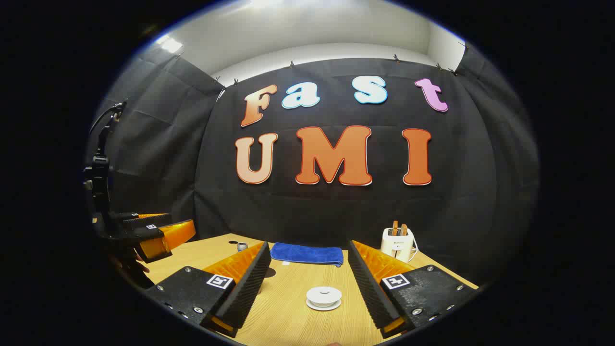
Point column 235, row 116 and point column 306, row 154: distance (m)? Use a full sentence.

The vector from point column 235, row 116 to point column 306, row 154 has a length of 0.614 meters.

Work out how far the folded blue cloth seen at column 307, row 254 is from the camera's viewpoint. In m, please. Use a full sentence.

The camera is separated from the folded blue cloth seen at column 307, row 254 by 0.611 meters.

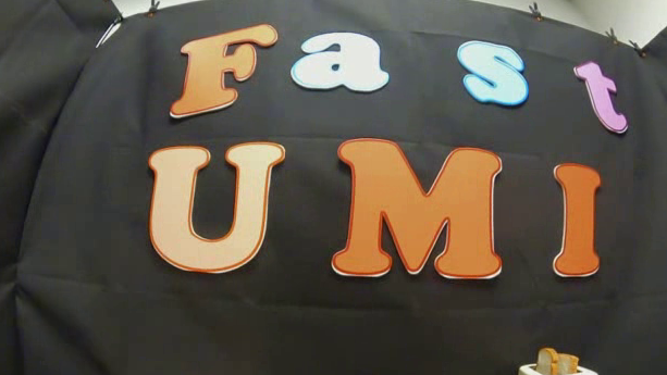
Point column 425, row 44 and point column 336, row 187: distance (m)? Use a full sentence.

The vector from point column 425, row 44 to point column 336, row 187 has a length of 0.552 meters.

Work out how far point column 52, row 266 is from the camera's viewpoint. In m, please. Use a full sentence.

The camera is separated from point column 52, row 266 by 0.629 meters.

